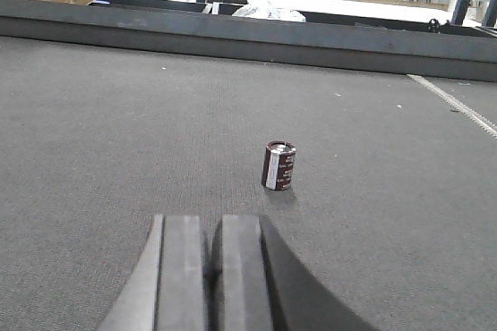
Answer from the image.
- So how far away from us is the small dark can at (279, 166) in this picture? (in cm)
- About 43.2cm.
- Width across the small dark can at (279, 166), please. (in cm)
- About 2.9cm.
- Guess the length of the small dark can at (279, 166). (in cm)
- About 4.8cm.
